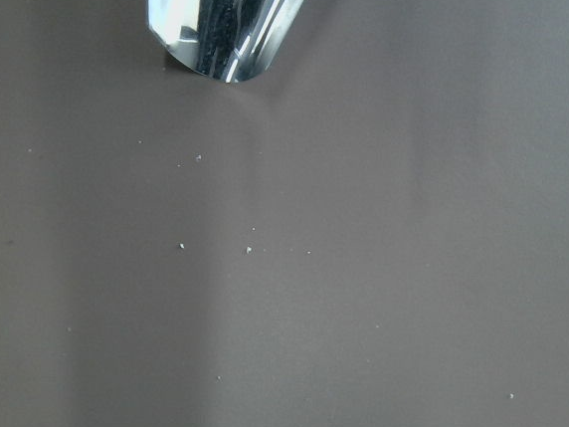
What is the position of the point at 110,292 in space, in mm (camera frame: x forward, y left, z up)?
(290, 108, -49)

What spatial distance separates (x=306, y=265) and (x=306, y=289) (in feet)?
0.05

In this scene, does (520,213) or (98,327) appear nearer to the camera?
(520,213)

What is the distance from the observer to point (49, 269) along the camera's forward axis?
290 millimetres

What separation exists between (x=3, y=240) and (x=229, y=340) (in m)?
0.15

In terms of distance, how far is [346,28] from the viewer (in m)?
0.26

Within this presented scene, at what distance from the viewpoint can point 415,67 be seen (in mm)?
262

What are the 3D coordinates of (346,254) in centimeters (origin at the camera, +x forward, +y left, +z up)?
(27.9, -3.8, -2.5)

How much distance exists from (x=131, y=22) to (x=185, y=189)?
100 mm

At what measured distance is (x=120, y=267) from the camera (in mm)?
287

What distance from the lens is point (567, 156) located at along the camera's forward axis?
0.27 metres

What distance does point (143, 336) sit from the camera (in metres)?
0.29

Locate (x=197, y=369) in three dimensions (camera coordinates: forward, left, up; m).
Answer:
(0.295, 0.055, -0.100)

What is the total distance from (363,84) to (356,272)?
112 millimetres

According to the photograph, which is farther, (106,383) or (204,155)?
(106,383)

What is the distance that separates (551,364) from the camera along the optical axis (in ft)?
0.93

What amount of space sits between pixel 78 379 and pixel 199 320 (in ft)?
0.29

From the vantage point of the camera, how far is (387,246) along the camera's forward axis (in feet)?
0.91

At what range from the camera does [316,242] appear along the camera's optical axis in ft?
0.92

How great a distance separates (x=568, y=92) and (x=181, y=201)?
235 millimetres
